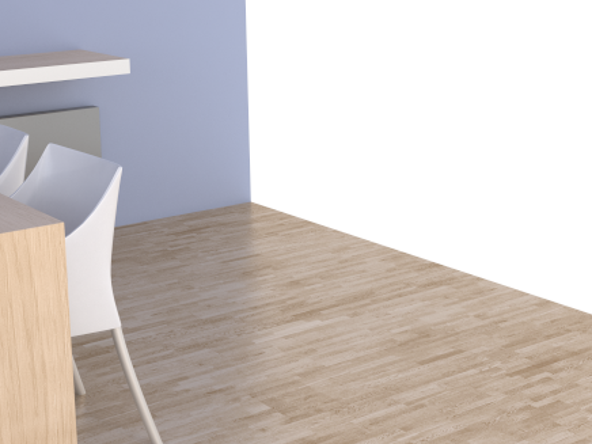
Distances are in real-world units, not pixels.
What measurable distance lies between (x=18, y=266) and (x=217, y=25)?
10.2ft

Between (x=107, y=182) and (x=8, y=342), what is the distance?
0.60 meters

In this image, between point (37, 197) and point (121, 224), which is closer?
point (37, 197)

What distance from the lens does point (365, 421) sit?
3.49 m

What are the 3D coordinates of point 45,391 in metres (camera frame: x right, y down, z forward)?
(-0.61, 0.41, 2.96)

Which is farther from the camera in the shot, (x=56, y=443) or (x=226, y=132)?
(x=226, y=132)

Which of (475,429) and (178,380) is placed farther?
(178,380)

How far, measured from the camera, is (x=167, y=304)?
14.9ft

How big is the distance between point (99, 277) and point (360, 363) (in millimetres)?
1091

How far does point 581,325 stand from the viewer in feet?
13.9

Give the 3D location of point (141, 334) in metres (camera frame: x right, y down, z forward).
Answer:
(-0.53, 0.39, 4.23)

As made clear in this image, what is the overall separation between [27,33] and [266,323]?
1.82 metres

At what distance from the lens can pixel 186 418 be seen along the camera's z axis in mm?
3539

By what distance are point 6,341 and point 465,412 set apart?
1.37 meters

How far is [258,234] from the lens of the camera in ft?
18.0

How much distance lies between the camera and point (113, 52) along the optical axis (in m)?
5.47

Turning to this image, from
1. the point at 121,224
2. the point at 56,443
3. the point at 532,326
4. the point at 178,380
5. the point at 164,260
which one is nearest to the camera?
the point at 56,443

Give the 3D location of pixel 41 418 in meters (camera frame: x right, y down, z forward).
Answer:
(-0.62, 0.48, 2.97)

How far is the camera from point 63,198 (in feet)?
11.4

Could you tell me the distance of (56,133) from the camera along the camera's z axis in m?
5.30

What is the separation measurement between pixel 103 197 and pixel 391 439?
1.04 m

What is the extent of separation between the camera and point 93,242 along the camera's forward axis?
3.14 m

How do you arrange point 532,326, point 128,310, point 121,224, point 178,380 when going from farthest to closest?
point 121,224, point 128,310, point 532,326, point 178,380
